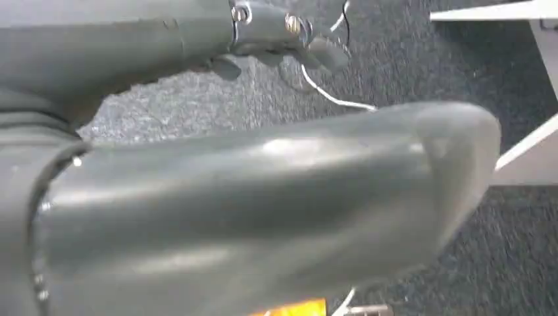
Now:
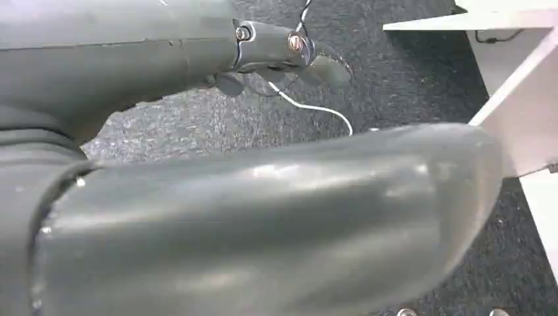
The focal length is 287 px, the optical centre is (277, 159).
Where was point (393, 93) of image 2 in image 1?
[440, 88]
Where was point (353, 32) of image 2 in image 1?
[397, 23]
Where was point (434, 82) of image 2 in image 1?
[488, 76]
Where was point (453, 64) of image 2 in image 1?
[511, 55]
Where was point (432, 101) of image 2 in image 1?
[485, 96]
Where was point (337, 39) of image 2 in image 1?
[379, 31]
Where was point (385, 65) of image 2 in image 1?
[431, 58]
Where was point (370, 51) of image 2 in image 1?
[416, 43]
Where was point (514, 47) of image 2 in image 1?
out of view
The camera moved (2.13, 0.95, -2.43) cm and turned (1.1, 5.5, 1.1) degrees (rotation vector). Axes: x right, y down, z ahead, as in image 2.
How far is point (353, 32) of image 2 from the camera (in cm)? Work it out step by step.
Match in image 1: (397, 23)
Lens distortion: small
Without the rotation = (397, 23) rotated by (-1.1, -5.5, -1.1) degrees = (362, 32)
Shift in x = 362 − 353 = 9 px, too small to triangulate
Depth ≈ 83.6 cm
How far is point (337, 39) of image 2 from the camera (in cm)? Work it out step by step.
Match in image 1: (379, 31)
Lens distortion: small
Without the rotation = (379, 31) rotated by (-1.1, -5.5, -1.1) degrees = (346, 39)
Shift in x = 346 − 337 = 9 px, too small to triangulate
Depth ≈ 82.0 cm
